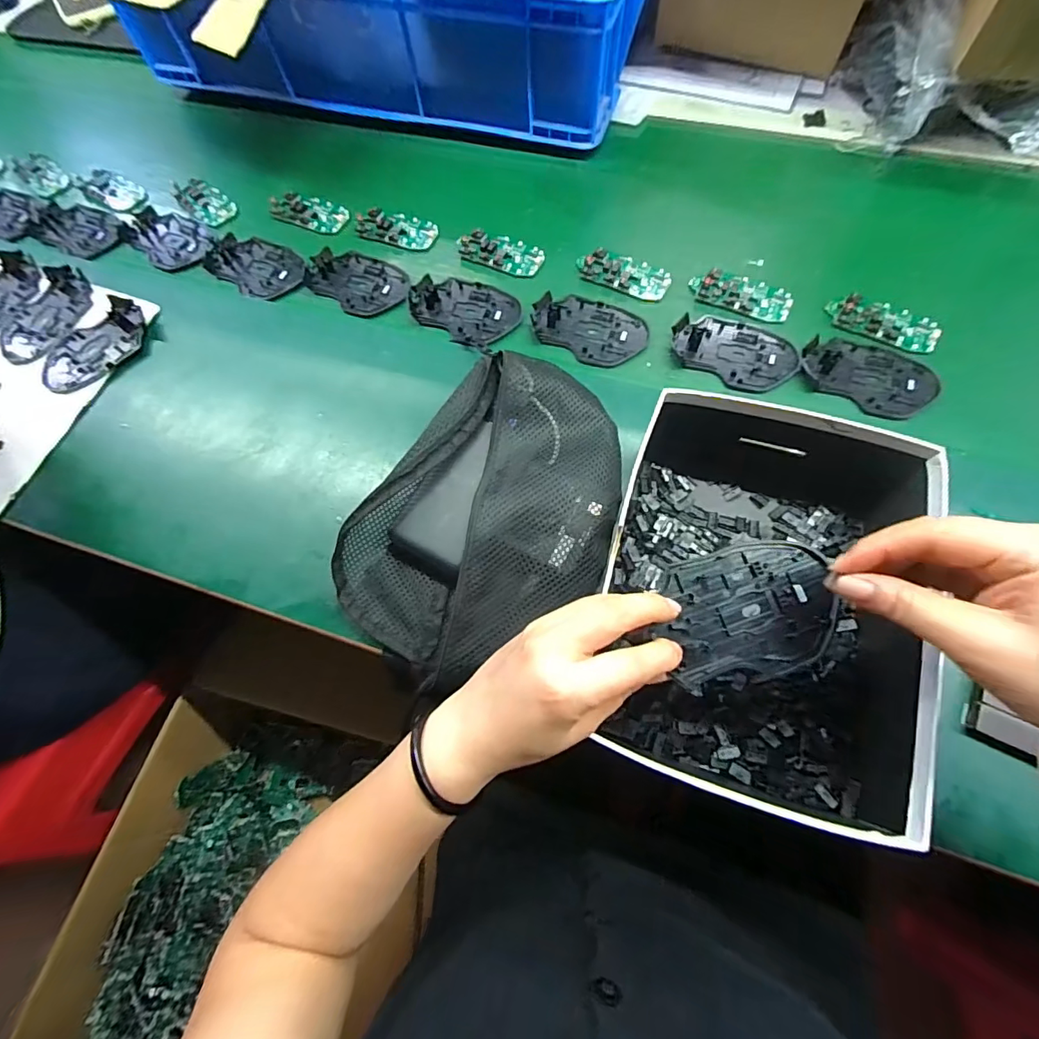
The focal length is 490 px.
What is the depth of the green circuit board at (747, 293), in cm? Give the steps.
Edge pixels: (691, 279), (789, 312)
Actual span: about 10.5 cm
Span in the image = sqrt((789 - 691)^2 + (312 - 279)^2) = 103 px
Depth = focal length * actual span / span in the image = 490 * 10.5 / 103 = 50.0 cm
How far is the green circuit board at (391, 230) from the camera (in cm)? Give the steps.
Edge pixels: (356, 219), (436, 241)
Actual span: about 9.5 cm
Span in the image = sqrt((436 - 356)^2 + (241 - 219)^2) = 83 px
Depth = focal length * actual span / span in the image = 490 * 9.5 / 83 = 56.1 cm
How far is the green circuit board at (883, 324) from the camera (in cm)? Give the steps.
Edge pixels: (827, 305), (938, 343)
Actual span: about 11.2 cm
Span in the image = sqrt((938 - 827)^2 + (343 - 305)^2) = 117 px
Depth = focal length * actual span / span in the image = 490 * 11.2 / 117 = 46.9 cm
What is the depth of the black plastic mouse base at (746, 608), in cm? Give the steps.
Edge pixels: (652, 630), (835, 630)
Actual span: about 10.7 cm
Span in the image = 835 - 652 = 183 px
Depth = focal length * actual span / span in the image = 490 * 10.7 / 183 = 28.7 cm
